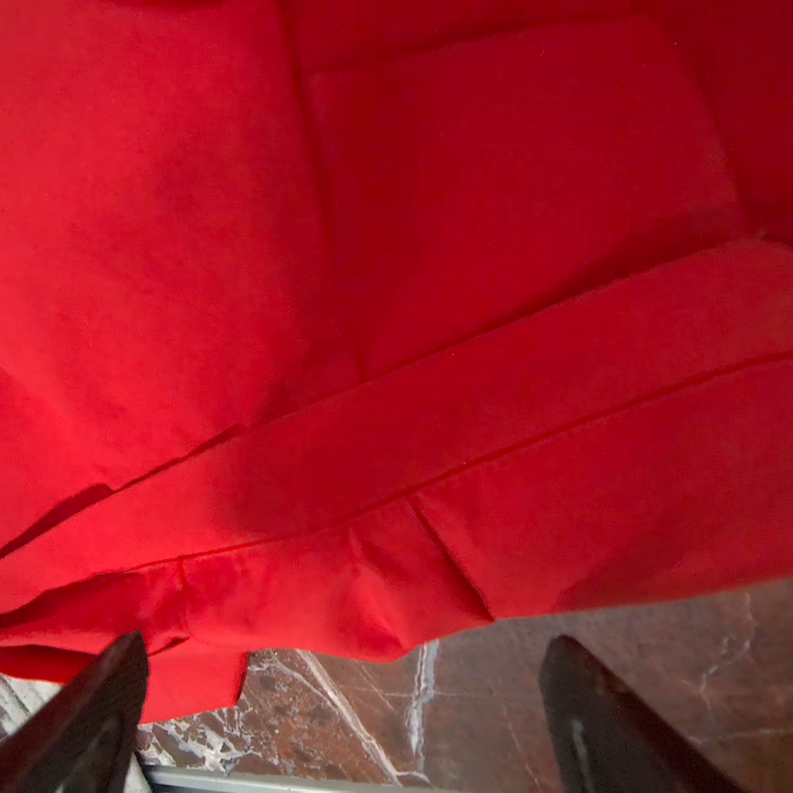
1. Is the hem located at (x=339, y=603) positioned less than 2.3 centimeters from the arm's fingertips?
yes
